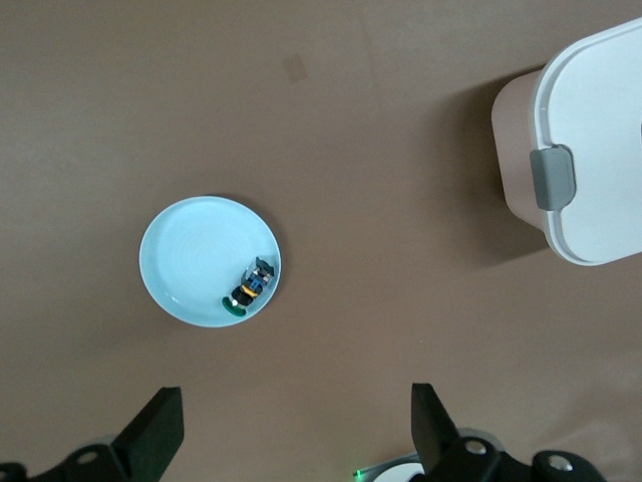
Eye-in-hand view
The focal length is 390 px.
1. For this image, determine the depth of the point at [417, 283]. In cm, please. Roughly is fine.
58cm.
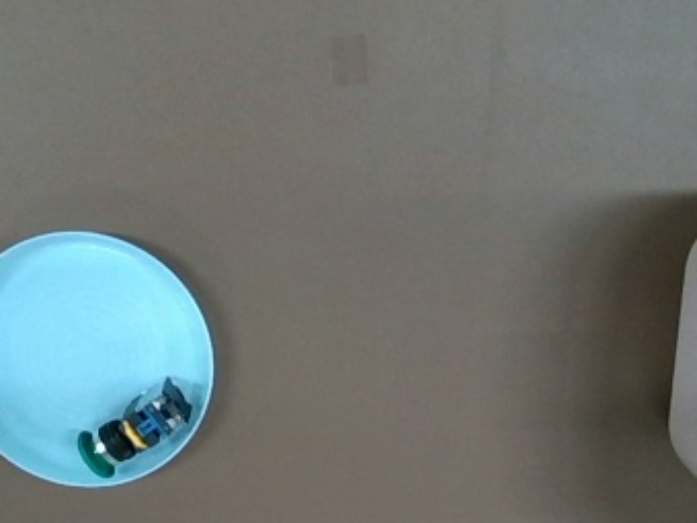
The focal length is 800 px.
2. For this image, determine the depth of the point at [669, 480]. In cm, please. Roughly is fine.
59cm.
